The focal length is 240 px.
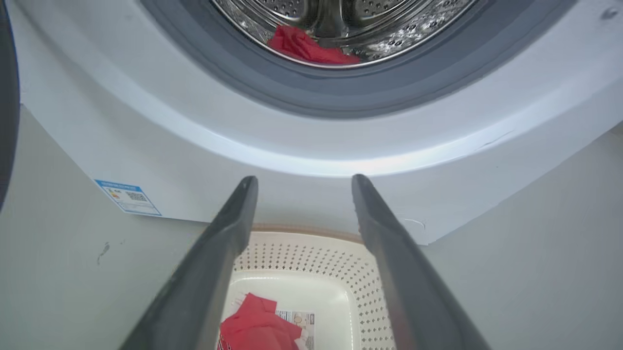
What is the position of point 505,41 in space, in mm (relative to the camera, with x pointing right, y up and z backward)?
(158, 103, -186)

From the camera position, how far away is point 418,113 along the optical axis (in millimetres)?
253

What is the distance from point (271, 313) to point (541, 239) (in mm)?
697

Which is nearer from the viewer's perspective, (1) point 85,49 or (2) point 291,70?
(1) point 85,49

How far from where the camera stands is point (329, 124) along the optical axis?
0.891ft

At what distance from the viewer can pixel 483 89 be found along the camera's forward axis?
0.23 meters

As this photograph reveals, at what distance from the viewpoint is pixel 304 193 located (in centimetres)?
35.4

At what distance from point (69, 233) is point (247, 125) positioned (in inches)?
18.15

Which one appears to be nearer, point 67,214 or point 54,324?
point 54,324

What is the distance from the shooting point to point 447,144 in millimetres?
279

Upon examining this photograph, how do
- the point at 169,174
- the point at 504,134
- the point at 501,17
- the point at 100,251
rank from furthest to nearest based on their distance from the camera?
1. the point at 100,251
2. the point at 169,174
3. the point at 504,134
4. the point at 501,17

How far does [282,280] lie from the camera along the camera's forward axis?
0.45 metres

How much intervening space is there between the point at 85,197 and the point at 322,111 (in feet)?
1.81

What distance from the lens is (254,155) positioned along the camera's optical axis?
0.31 m

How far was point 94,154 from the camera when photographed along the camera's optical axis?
1.013ft

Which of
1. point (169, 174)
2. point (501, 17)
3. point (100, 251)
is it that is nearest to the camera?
point (501, 17)

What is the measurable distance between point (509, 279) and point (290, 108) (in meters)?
0.62

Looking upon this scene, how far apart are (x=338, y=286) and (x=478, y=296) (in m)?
0.31

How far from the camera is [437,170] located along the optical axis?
0.958ft

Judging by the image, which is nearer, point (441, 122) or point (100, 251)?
point (441, 122)

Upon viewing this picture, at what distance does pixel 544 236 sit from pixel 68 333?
1033 millimetres

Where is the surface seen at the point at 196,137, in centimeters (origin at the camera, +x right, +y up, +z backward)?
(-13.2, 3.7, -28.0)

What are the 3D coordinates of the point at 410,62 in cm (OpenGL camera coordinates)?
(11.0, 11.6, -25.9)
